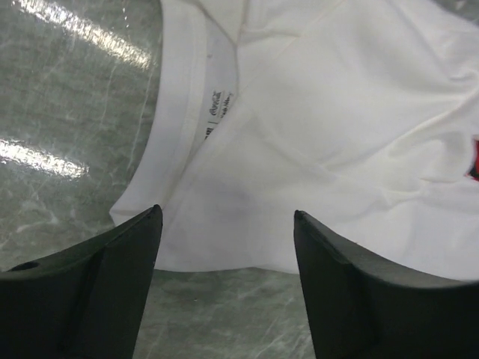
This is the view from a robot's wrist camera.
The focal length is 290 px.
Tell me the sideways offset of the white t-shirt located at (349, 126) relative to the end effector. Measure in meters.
I'd say 0.101 m right.
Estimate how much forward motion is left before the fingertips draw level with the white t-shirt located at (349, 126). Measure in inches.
Around 4.7 in to go.
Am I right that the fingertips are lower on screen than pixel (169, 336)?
No.
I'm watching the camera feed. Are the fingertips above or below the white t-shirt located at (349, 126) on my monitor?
The fingertips appear below the white t-shirt located at (349, 126) in the frame.
